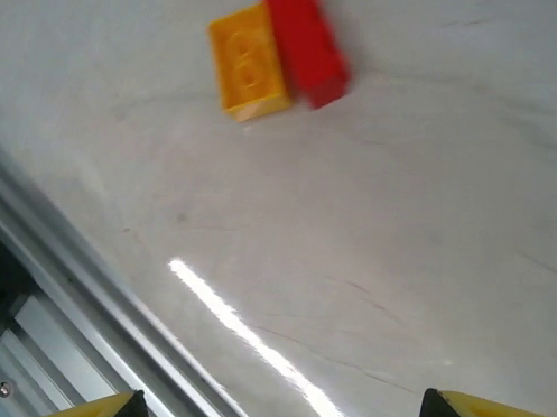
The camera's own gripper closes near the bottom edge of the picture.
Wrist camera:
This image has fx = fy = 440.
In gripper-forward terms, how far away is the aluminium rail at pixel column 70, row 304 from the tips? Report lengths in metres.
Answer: The aluminium rail at pixel column 70, row 304 is 0.161 metres ahead.
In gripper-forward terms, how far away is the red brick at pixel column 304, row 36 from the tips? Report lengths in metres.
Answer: The red brick at pixel column 304, row 36 is 0.152 metres ahead.
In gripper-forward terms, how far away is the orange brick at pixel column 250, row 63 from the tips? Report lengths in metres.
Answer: The orange brick at pixel column 250, row 63 is 0.163 metres ahead.
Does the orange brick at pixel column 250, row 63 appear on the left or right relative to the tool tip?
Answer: Hmm, left.
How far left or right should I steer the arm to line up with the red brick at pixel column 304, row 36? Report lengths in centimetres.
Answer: Estimate: 1.0 centimetres right.
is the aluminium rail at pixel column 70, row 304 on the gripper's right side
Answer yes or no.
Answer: No
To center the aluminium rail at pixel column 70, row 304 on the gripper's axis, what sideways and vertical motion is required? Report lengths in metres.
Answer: Shift 0.130 metres left and 0.078 metres down.
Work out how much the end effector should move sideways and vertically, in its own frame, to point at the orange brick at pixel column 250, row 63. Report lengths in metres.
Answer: You'd move 0.015 metres left and 0.059 metres up.
